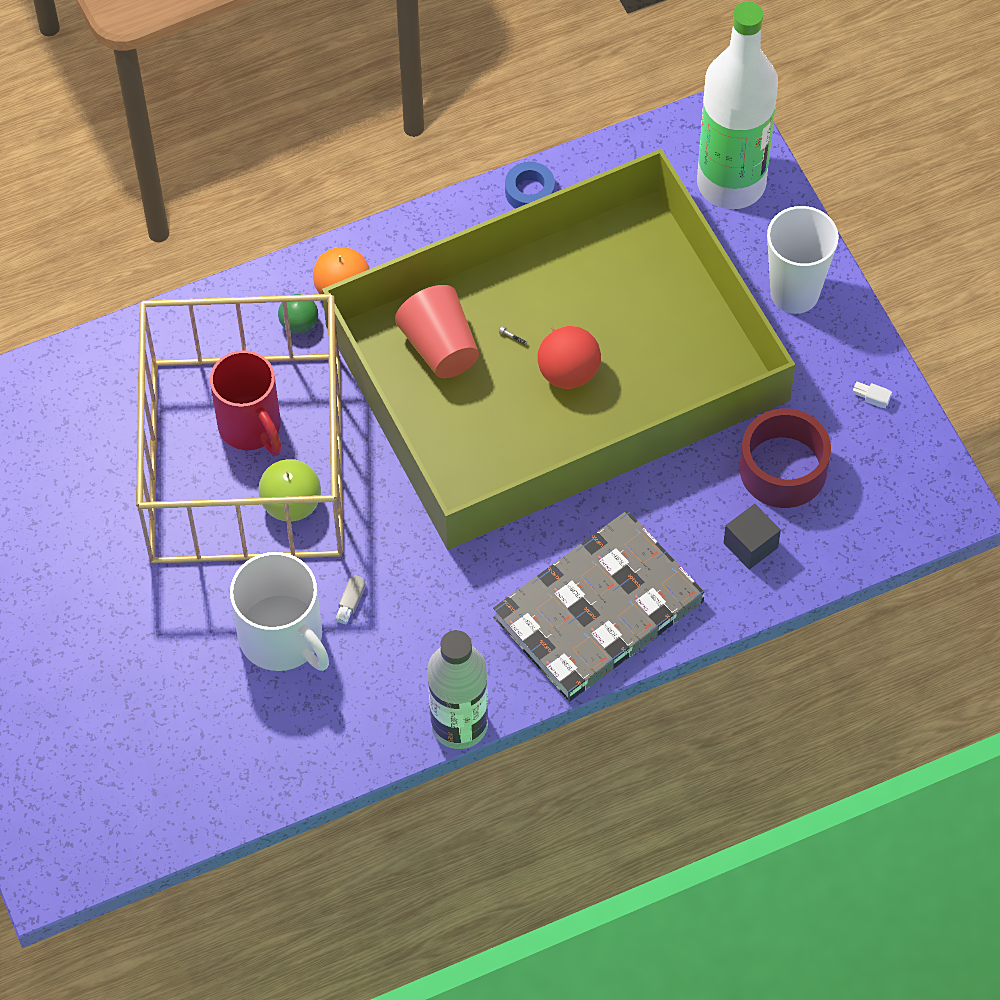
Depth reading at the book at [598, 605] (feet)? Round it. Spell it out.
eleven feet
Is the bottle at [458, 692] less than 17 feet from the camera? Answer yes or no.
yes
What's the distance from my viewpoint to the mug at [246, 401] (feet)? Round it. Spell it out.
eleven feet
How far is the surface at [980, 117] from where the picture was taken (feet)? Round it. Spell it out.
fourteen feet
